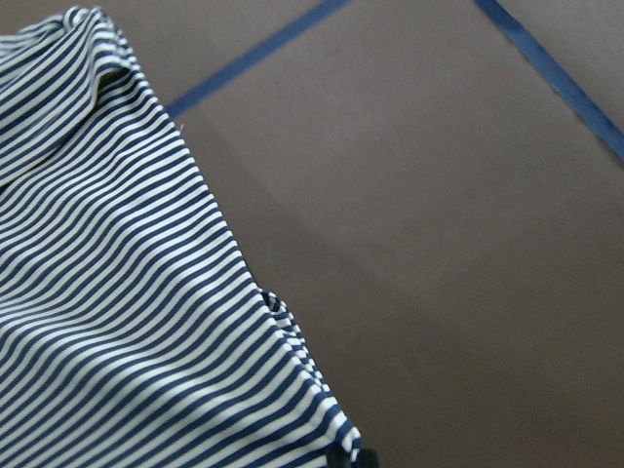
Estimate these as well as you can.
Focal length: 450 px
(1) How far is the spot at 531,160 from me, looking through this camera? A rough figure will do. Answer in a sentence.
Solution: The camera sees the spot at 531,160 at a depth of 9 in.
(2) Camera distance of the spot at 248,227? A rough figure will do. Answer in a sentence.
Solution: Relative to the camera, the spot at 248,227 sits at a depth of 9 in.
(3) For the spot at 27,145 and the spot at 458,348, which is farther from the camera? Answer in a sentence.
Solution: Comparing how far the spot at 27,145 and the spot at 458,348 are from the camera, the farther is the spot at 27,145.
